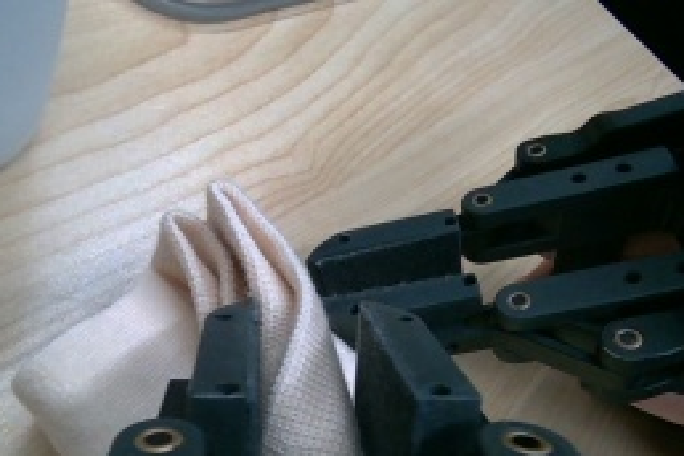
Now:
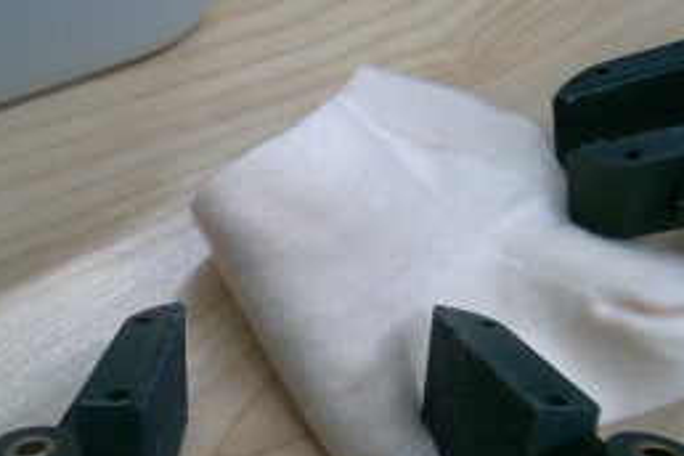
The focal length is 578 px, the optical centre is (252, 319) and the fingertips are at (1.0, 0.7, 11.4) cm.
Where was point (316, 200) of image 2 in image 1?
[140, 370]
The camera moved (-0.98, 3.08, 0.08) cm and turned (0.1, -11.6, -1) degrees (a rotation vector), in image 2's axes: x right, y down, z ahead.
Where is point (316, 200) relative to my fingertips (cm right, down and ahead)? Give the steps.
Same point in image 1: (140, 370)
Lens distortion: small
With the camera's turn undone = (140, 370) rotated by (-0.1, 11.6, 1) degrees = (258, 369)
Shift in y = 369 − 200 = 169 px
Pixels from centre = 369 − 319 = 50 px
Depth = (focal length × move down − pixels from centre × move ahead) ÷ shift = (578 × 3.08 − 50 × 0.08) ÷ 169 = (1780.24 − 4) ÷ 169 = 1776.24 ÷ 169 = 10.5 cm
Right of the camera = (x − centre x) × depth ÷ focal length = (316 − 252) × 10.5 ÷ 578 = 1.2 cm
Down from the camera = (y − centre y) × depth ÷ focal length = (200 − 319) × 10.5 ÷ 578 = -2.2 cm
From the fingertips = (right, down, depth) − fingertips = (1.2, -2.2, 10.5) − (1.0, 0.7, 11.4) = (0.2, -2.9, -0.9) cm
Between the fingers? no
